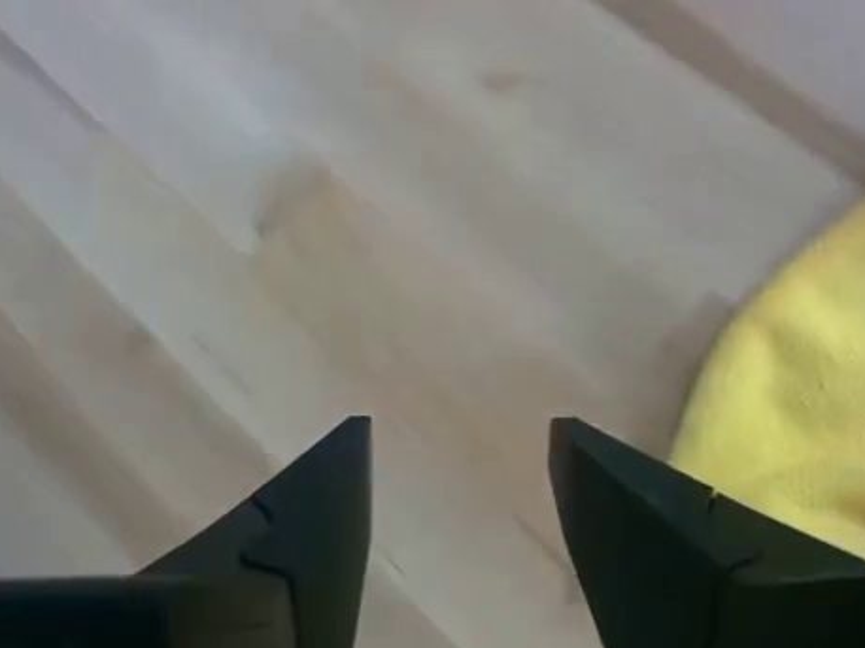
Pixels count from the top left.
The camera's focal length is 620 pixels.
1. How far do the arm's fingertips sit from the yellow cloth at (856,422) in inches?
~4.8 inches
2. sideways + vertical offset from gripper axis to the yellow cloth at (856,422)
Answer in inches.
right by 4.2 inches and down by 0.9 inches
